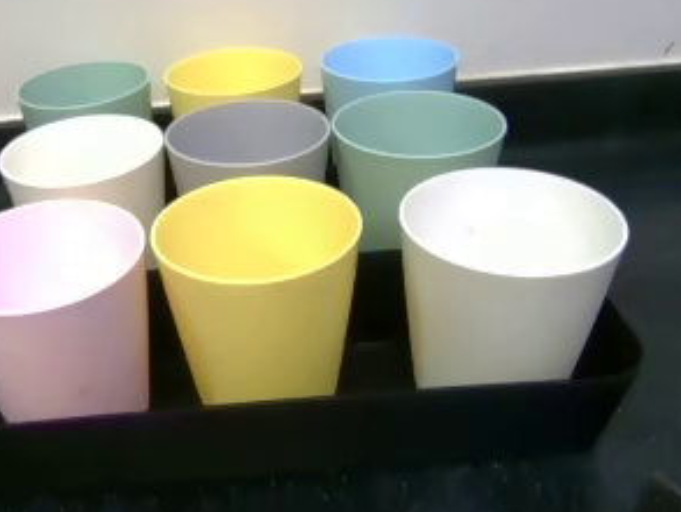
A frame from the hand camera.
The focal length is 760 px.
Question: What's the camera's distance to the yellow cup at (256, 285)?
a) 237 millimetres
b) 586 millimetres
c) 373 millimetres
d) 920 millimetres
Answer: a

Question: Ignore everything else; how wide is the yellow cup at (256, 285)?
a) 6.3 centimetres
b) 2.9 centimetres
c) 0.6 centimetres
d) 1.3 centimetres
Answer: a

